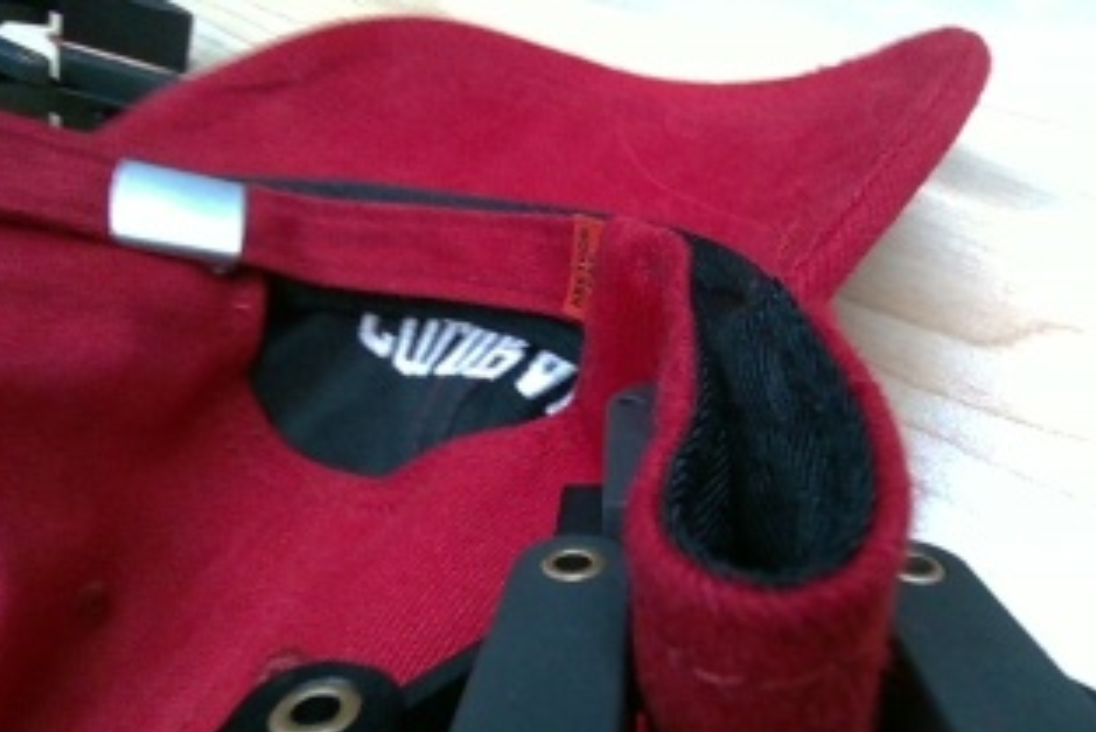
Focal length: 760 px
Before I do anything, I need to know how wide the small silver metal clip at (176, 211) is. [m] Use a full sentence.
The real-world width of the small silver metal clip at (176, 211) is close to 0.018 m.
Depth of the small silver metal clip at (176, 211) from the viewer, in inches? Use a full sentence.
The estimated depth of the small silver metal clip at (176, 211) from the camera is 6.2 in.
